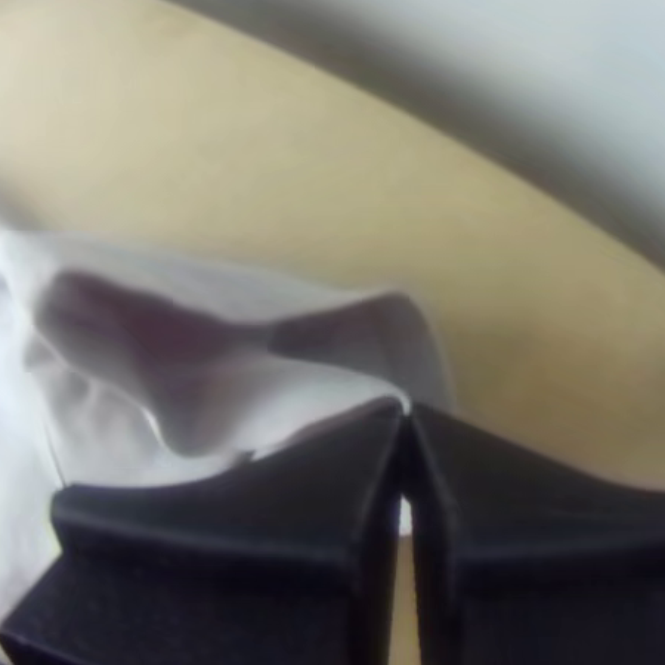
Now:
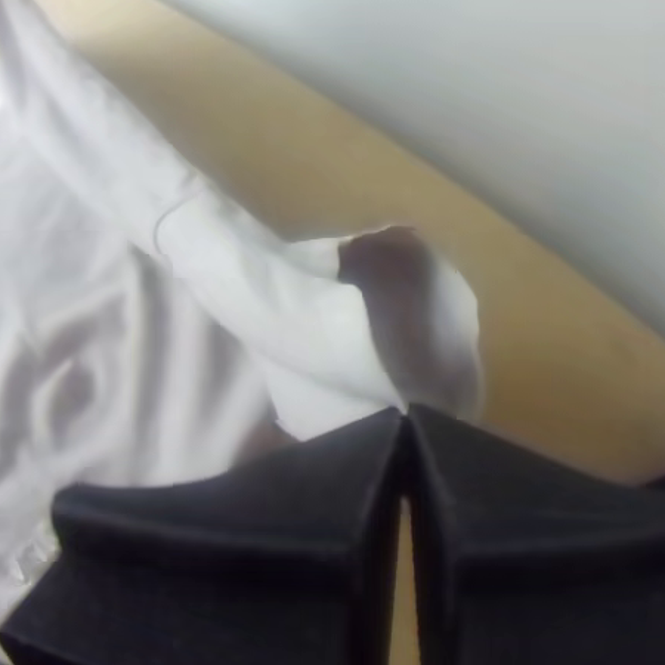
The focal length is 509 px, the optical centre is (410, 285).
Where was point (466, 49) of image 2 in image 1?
out of view
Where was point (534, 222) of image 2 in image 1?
[530, 113]
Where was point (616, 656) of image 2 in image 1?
on the gripper
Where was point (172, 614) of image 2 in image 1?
on the gripper
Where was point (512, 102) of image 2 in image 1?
out of view
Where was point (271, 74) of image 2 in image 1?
out of view
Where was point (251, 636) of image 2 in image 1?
on the gripper
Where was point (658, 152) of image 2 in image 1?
out of view
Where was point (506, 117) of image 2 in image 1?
out of view
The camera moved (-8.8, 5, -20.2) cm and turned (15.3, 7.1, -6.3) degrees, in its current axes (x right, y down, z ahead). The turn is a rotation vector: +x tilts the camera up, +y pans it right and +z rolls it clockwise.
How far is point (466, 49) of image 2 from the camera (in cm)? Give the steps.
Same point in image 1: out of view, so can't triangulate
Depth by eye ≈ 45.4 cm
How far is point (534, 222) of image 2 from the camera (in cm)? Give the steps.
Same point in image 1: (530, 113)
Lens distortion: too large to triangulate
Depth by eye ≈ 52.3 cm
